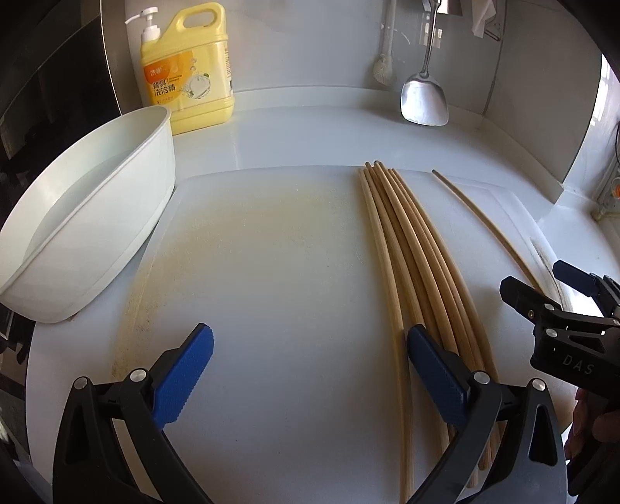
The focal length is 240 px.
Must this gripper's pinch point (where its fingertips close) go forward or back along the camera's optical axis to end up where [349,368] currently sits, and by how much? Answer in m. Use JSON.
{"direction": "back", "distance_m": 0.025}

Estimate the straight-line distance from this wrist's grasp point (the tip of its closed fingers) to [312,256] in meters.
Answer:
0.040

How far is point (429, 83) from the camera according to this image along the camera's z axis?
27.7 centimetres

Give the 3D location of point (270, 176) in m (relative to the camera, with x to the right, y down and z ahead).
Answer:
(-0.035, -0.073, 0.200)

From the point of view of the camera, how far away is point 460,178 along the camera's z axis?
0.217 metres

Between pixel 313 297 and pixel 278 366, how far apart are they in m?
0.042

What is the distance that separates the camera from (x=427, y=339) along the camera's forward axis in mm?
90

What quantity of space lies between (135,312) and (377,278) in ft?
0.508

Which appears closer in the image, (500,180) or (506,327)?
(506,327)

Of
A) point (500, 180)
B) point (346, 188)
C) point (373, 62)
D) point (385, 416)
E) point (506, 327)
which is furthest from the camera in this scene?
point (373, 62)

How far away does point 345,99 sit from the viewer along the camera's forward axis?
1.183 ft

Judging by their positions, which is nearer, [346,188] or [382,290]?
[382,290]

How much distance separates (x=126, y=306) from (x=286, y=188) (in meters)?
0.152

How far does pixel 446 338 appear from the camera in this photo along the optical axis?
0.102 meters

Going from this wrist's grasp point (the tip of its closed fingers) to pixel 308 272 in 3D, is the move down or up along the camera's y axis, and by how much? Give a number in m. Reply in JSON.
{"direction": "up", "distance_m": 0.027}

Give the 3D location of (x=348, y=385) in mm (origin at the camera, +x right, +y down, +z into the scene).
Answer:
(18, 60, 101)

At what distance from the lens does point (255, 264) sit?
143 mm

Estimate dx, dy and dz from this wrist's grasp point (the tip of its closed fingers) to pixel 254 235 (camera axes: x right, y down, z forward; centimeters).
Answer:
(-3.8, -5.1, 2.7)

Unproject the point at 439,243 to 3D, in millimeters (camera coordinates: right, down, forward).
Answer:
(90, -11, 147)

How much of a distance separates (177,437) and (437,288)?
0.530 ft

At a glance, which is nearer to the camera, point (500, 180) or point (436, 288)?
point (436, 288)

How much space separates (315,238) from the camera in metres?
0.155

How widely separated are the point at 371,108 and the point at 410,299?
0.399 m

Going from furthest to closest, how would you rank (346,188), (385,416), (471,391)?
(346,188) → (385,416) → (471,391)

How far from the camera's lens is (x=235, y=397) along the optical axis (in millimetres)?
96

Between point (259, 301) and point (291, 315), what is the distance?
0.020 m

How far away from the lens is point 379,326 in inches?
4.69
